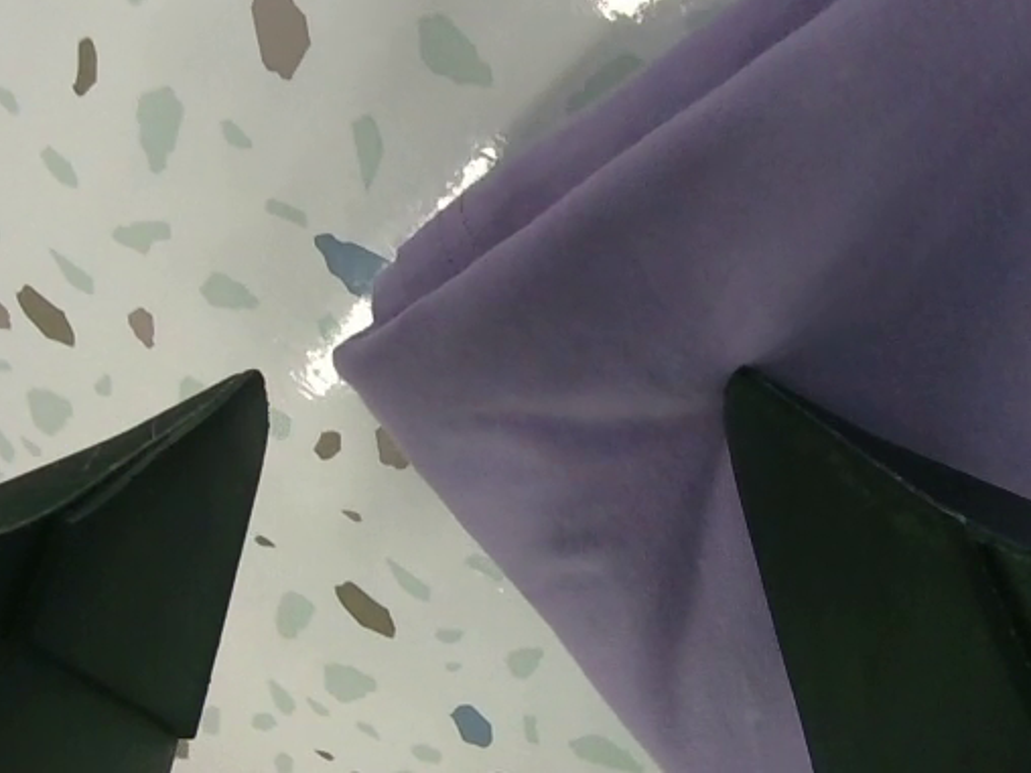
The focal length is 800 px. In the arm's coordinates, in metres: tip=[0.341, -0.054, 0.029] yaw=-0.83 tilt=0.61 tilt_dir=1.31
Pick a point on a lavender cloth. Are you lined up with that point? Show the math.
Lavender cloth: pixel (863, 193)
Where the gripper would land, going straight down: (507, 380)
Gap right in the picture ≈ 0.058 m
Gap up in the picture ≈ 0.041 m
Picture right, in the arm's axes = (cos(yaw), sin(yaw)) = (cos(-0.83), sin(-0.83)) = (0.675, -0.738)
Picture up, in the arm's axes = (-sin(yaw), cos(yaw)) = (0.738, 0.675)
Move = gap right · picture right + gap up · picture up = 0.058 · (0.675, -0.738) + 0.041 · (0.738, 0.675) = (0.069, -0.015) m
Goal = tip + move = (0.341, -0.054) + (0.069, -0.015) = (0.410, -0.069) m
Distance to move = √(0.069² + (-0.015)²) = 0.071 m
Lined up (within 0.02 m)? 0.071 ≥ 0.02, so no
